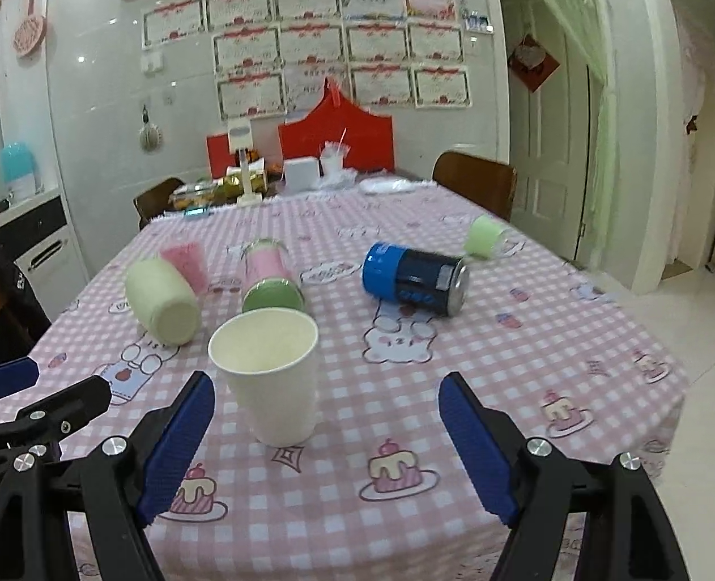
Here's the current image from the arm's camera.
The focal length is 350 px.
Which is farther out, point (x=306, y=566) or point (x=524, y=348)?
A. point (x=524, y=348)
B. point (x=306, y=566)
A. point (x=524, y=348)
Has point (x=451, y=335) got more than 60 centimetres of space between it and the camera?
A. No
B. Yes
A. No
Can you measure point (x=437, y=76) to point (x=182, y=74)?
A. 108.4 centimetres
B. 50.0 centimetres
A. 108.4 centimetres
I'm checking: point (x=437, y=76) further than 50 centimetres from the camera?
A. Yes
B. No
A. Yes
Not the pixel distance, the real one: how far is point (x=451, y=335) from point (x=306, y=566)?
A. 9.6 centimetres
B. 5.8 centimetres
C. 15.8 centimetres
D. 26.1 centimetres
D. 26.1 centimetres
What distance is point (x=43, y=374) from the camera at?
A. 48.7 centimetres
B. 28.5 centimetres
B. 28.5 centimetres
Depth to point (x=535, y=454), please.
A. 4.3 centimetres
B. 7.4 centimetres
B. 7.4 centimetres
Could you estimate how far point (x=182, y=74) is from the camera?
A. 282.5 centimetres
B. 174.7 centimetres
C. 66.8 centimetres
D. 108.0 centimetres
D. 108.0 centimetres
